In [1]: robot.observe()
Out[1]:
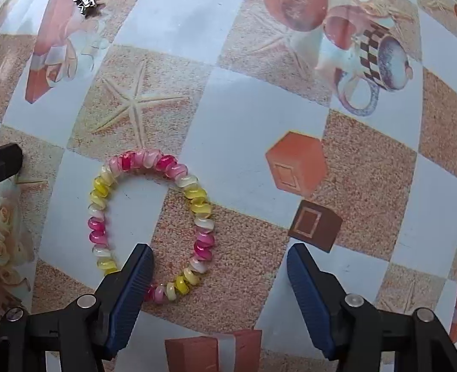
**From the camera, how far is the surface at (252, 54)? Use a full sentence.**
Measured from the camera, the surface at (252, 54) is 129 millimetres away.

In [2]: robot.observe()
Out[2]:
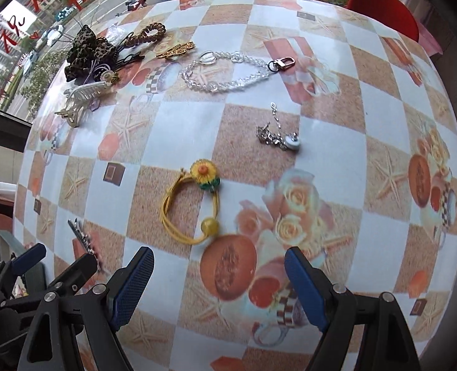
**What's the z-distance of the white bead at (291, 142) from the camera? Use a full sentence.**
Along the camera's viewing axis, the white bead at (291, 142) is 136 millimetres out.

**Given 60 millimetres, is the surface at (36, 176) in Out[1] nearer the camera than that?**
no

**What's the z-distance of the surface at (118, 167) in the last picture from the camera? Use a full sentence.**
The depth of the surface at (118, 167) in the last picture is 164 millimetres.

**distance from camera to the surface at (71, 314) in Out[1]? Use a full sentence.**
From the lens, the surface at (71, 314) in Out[1] is about 61 millimetres away.

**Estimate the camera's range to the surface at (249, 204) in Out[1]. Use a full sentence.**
Looking through the camera, the surface at (249, 204) in Out[1] is about 125 millimetres away.

